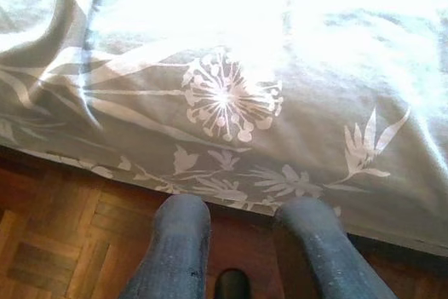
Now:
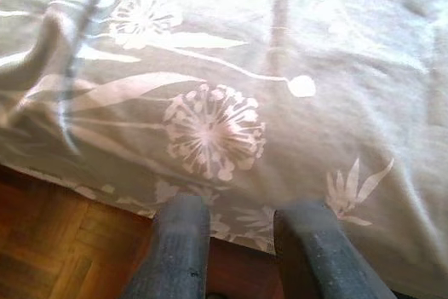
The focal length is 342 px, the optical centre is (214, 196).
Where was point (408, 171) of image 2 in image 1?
[425, 120]
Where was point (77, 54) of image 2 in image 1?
[93, 27]
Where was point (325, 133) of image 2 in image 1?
[341, 87]
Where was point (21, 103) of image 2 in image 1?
[42, 79]
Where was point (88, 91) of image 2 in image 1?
[106, 62]
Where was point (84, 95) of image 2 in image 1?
[103, 66]
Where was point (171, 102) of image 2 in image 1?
[188, 67]
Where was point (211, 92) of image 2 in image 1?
[227, 55]
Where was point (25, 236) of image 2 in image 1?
[43, 224]
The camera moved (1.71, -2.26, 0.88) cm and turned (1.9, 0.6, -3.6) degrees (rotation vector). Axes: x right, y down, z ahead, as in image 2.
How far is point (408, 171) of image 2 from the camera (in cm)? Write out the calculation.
Match in image 1: (425, 120)
Lens distortion: too large to triangulate
Depth ≈ 26.9 cm
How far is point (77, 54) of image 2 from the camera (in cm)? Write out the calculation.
Match in image 1: (93, 27)
Lens distortion: small
With the camera's turn undone = (93, 27) rotated by (-1.9, -0.6, 3.6) degrees = (101, 33)
Disparity in x = 101 − 77 = 24 px
Pixels from centre = 101 − 214 = -113 px
Depth = (focal length × move right − pixels from centre × move ahead) / disparity = (342 × 1.71 − (-113) × 0.88) / 24 = (584.82 − (-99.44)) / 24 = 684.26 / 24 = 28.5 cm
